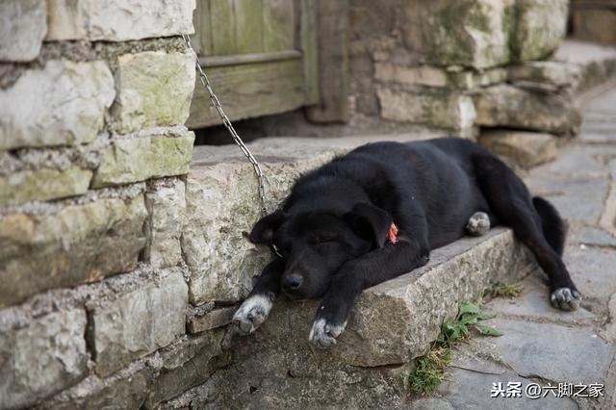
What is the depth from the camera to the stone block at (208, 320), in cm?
334.6
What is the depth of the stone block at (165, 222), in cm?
305.5
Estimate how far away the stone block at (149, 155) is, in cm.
290.0
